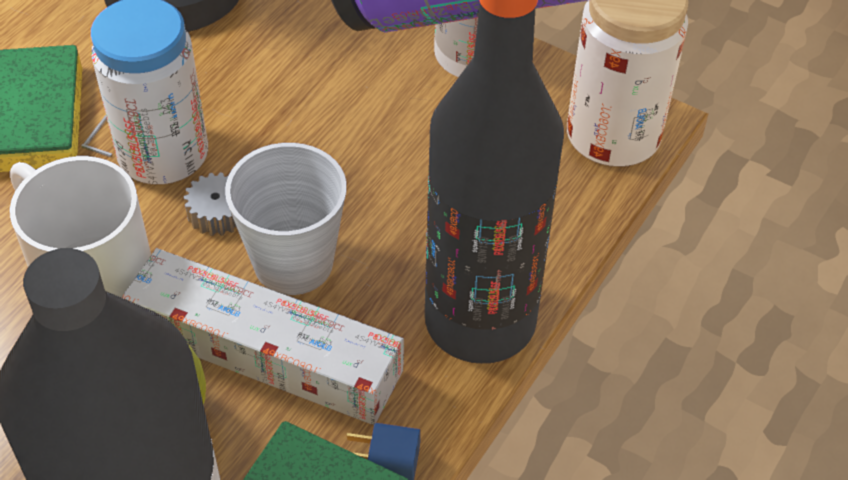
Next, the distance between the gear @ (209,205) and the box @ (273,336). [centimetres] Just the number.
13.7
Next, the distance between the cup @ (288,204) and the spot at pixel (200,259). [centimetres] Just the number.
7.3
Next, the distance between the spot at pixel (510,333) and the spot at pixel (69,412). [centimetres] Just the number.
36.4
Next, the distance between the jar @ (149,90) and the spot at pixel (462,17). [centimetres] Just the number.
22.8
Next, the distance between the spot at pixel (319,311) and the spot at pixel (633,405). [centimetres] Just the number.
115.7
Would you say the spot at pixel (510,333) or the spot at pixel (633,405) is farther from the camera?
spot at pixel (633,405)
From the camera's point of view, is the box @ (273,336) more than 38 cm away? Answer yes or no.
Yes
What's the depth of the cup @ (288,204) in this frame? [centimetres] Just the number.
92.3
